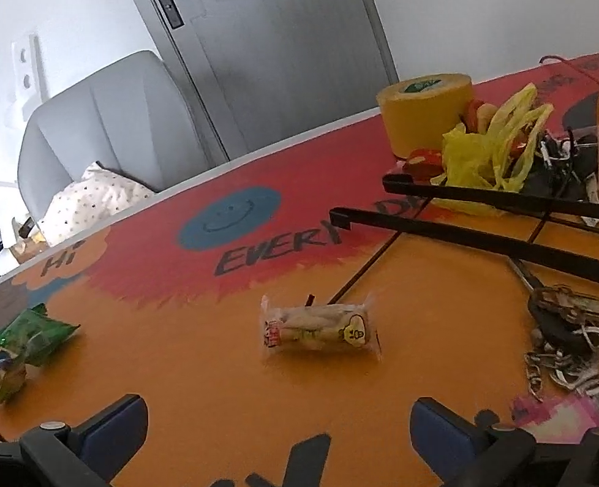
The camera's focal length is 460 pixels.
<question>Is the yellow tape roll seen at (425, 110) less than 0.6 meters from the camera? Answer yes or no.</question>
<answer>yes</answer>
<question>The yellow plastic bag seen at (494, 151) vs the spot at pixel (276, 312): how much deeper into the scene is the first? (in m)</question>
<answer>0.042 meters</answer>
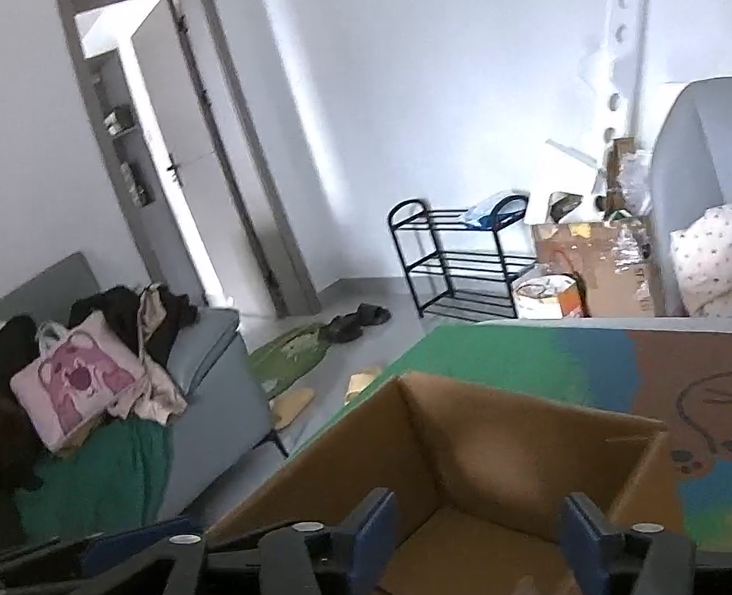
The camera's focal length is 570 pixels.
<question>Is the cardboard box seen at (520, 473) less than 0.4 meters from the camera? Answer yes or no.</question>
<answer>yes</answer>
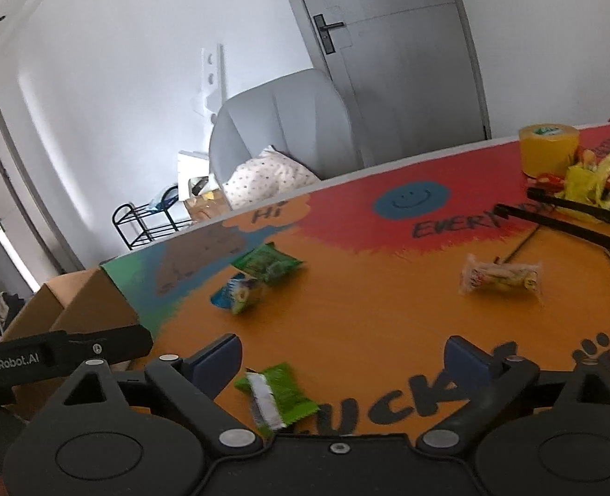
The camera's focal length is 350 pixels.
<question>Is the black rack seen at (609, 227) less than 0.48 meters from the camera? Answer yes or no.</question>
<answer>yes</answer>
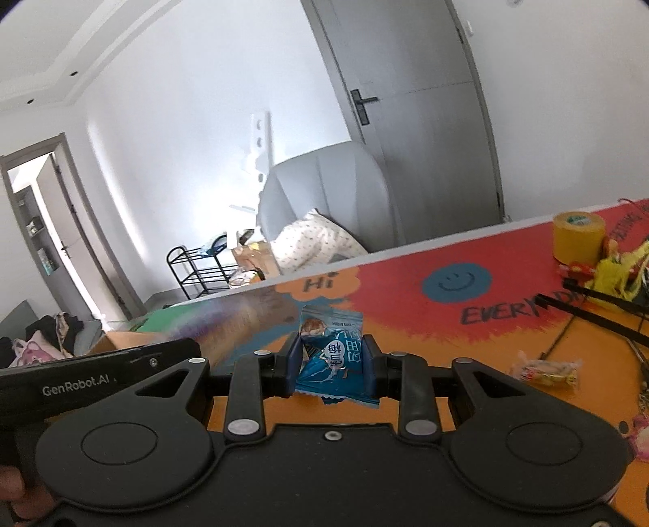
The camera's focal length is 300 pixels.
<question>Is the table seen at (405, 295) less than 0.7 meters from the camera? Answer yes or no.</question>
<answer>yes</answer>
